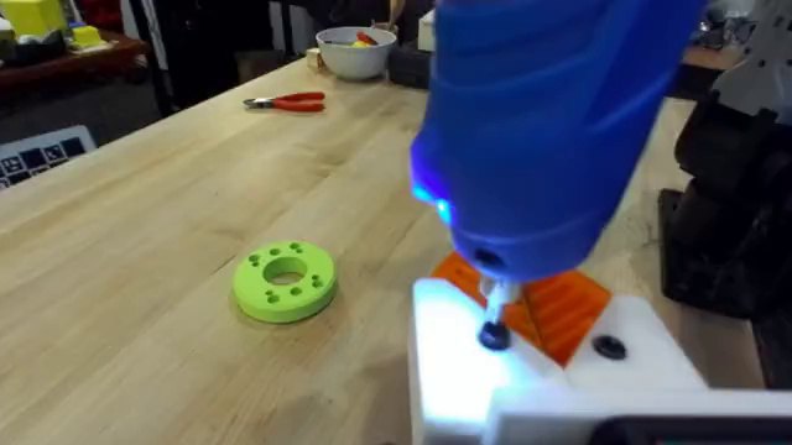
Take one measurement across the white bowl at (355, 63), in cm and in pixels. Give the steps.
Actual span ≈ 12.2 cm
Edge pixels: (321, 53), (387, 53)
Span in the image = 387 - 321 = 66 px
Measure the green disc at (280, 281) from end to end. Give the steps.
Actual span ≈ 8.6 cm
Edge pixels: (233, 281), (334, 281)
Span in the image = 334 - 233 = 101 px
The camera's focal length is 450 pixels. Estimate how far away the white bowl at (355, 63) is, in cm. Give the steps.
Depth = focal length × actual span / span in the image = 450 × 12.2 / 66 = 83.2 cm
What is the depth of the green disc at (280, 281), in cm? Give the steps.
Depth = focal length × actual span / span in the image = 450 × 8.6 / 101 = 38.3 cm
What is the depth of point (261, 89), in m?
0.81
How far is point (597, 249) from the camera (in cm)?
46.7
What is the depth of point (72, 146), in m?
1.35
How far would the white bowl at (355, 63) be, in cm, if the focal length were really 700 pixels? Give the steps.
Depth = focal length × actual span / span in the image = 700 × 12.2 / 66 = 129.4 cm
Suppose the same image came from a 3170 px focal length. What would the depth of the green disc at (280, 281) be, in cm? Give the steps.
Depth = focal length × actual span / span in the image = 3170 × 8.6 / 101 = 269.9 cm
